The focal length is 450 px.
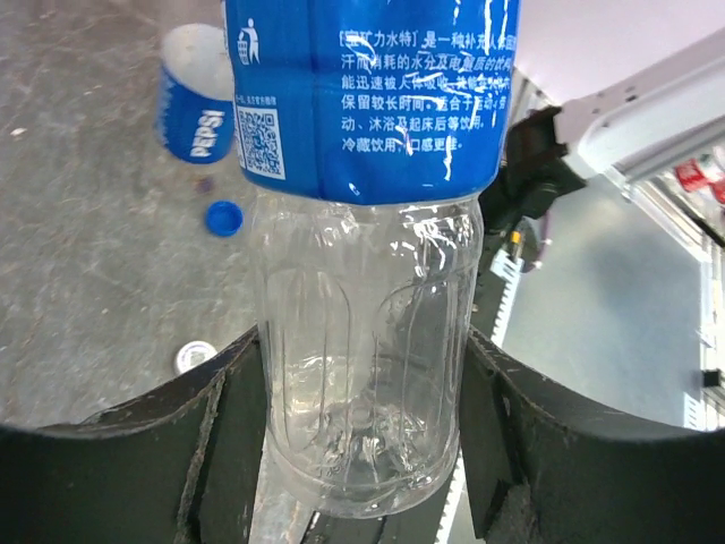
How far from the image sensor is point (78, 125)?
1.185 feet

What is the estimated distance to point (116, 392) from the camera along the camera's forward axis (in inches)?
12.42

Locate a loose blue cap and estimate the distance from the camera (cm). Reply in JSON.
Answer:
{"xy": [224, 217], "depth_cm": 39.0}

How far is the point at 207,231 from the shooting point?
385mm

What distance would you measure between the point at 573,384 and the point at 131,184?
0.524 meters

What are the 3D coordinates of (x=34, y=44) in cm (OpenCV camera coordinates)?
(-27.7, -18.9, 36.5)

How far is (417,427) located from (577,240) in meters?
0.598

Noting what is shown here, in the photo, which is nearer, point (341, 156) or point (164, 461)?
point (164, 461)

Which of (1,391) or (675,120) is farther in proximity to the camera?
(675,120)

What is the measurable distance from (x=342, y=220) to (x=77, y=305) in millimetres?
300

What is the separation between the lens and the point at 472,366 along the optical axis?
0.355 ft

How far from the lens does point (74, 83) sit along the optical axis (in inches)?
14.57

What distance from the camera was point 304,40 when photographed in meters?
0.086

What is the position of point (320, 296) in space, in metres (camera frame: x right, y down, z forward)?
(-0.012, 0.006, 0.112)

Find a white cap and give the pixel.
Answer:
(194, 356)

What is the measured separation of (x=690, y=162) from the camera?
2.608ft

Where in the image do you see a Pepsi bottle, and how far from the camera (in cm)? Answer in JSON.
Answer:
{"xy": [195, 108], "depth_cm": 27.3}

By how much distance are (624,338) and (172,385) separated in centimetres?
66.6

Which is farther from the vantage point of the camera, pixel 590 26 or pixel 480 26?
pixel 590 26

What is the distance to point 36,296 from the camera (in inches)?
12.23
